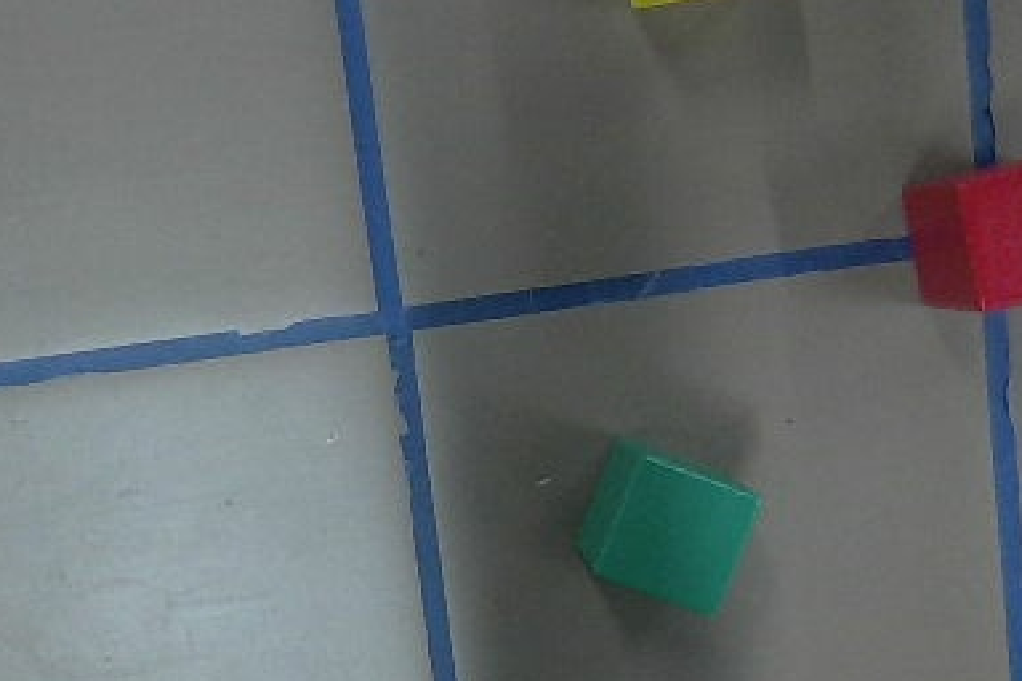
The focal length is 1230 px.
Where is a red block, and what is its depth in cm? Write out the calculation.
Location: (1004, 235)
Edges: (994, 169), (1020, 305)
Apparent size = √((1020 − 994)² + (305 − 169)²) = 138 px
Real size ≈ 5.0 cm
Distance from the camera = focal length × real size / apparent size = 1230 × 5.0 / 138 = 44.6 cm
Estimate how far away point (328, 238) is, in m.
0.492
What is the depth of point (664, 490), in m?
0.457
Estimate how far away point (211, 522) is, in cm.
50.7
